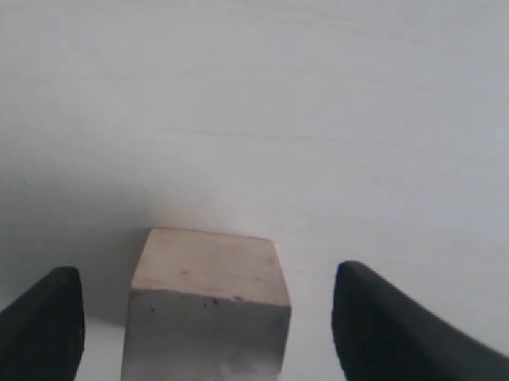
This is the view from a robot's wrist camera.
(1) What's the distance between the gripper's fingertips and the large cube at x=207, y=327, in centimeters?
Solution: 0.7 centimeters
